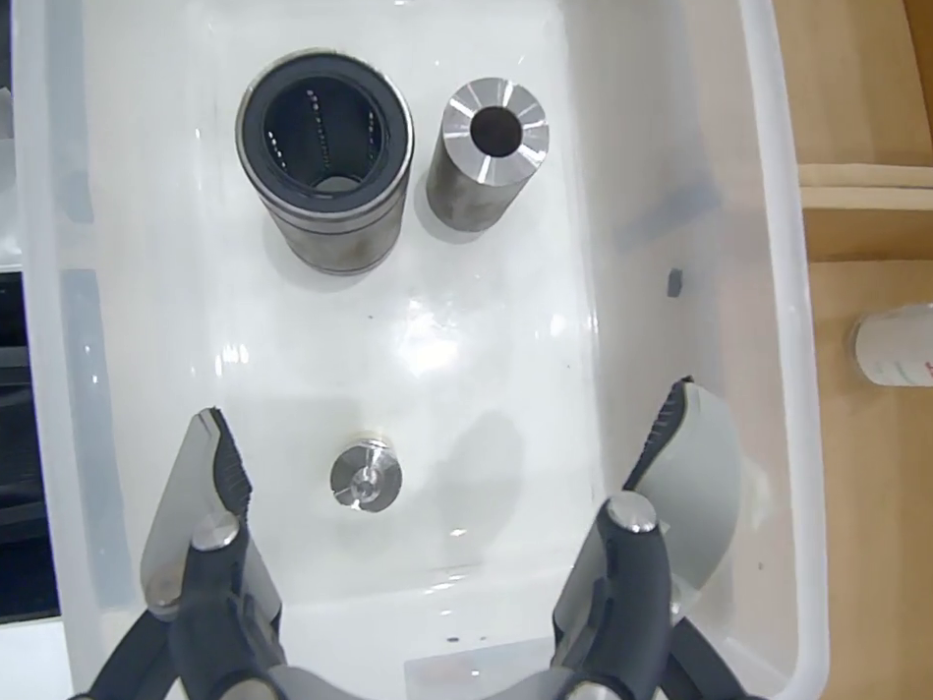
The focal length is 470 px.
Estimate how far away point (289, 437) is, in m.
0.204
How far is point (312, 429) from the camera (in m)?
0.205
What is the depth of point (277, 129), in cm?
14.5
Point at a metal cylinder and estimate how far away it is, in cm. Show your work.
Position in the image: (495, 134)
Opposite edges: (436, 143), (537, 168)
Apparent size = sqrt((537 - 436)**2 + (168 - 143)**2) = 104 px
Real size ~ 3.6 cm
Distance from the camera = focal length * real size / apparent size = 470 * 3.6 / 104 = 16.3 cm
